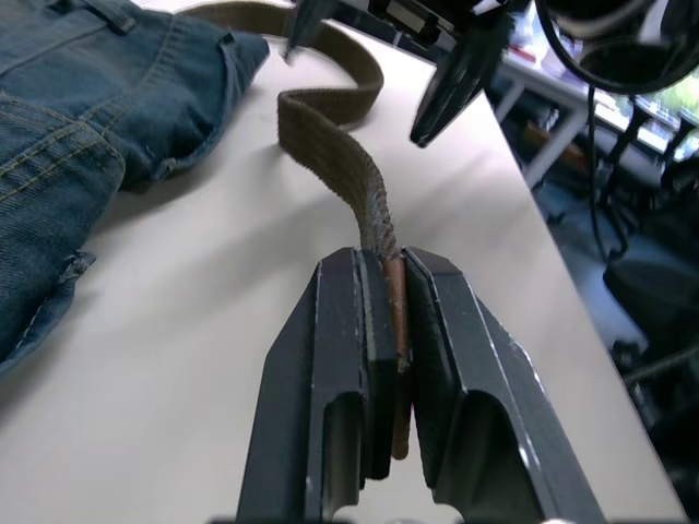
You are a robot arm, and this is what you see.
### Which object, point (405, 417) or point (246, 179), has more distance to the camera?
point (246, 179)

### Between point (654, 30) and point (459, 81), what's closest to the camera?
point (459, 81)

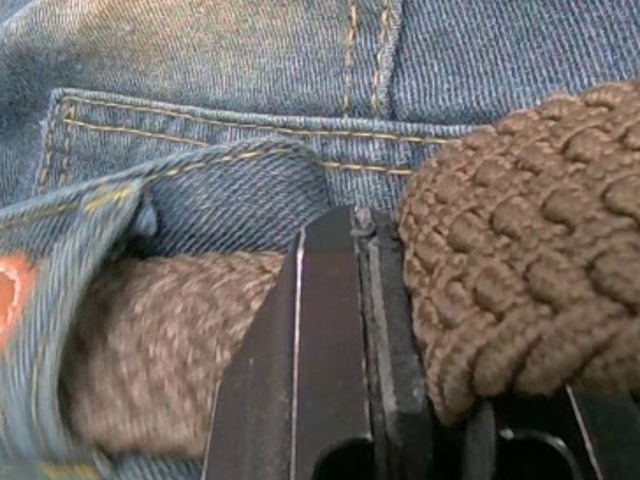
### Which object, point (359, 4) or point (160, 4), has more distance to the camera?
point (160, 4)

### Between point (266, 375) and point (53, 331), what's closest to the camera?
point (266, 375)

